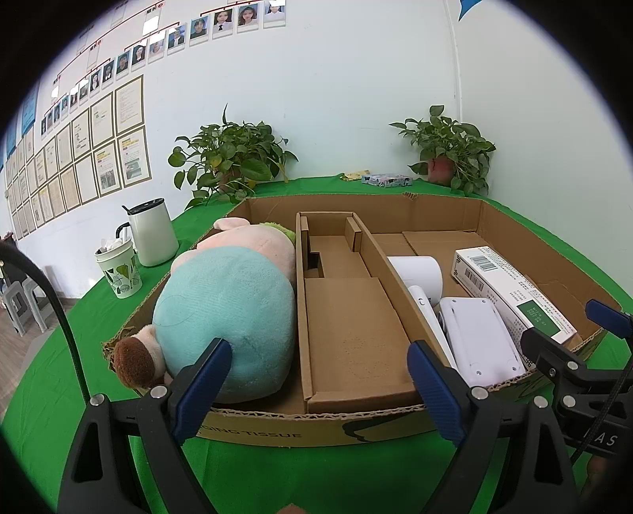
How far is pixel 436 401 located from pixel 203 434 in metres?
0.140

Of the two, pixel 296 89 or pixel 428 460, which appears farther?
pixel 296 89

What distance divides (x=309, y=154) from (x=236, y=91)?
479 mm

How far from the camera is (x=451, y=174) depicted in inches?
34.26

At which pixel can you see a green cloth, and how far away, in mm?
[276, 466], 115 mm

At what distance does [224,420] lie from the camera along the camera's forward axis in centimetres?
9.9

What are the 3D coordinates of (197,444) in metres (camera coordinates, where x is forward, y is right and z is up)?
(0.123, -0.084, -0.120)

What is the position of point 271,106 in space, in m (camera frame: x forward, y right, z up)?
(0.891, -0.205, 0.754)

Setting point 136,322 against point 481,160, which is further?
point 481,160

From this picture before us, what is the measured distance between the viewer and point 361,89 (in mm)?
852

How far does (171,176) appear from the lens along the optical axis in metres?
1.022

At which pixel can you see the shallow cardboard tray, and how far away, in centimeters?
(276, 428), 10.2 centimeters

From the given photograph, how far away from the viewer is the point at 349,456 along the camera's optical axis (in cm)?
12.0

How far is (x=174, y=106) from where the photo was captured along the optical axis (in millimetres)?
842

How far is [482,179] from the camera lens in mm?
773

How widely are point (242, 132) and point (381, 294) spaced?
88.9cm

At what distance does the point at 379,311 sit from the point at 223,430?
13.3 cm

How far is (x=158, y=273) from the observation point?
341mm

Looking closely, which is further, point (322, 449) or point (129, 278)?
point (129, 278)
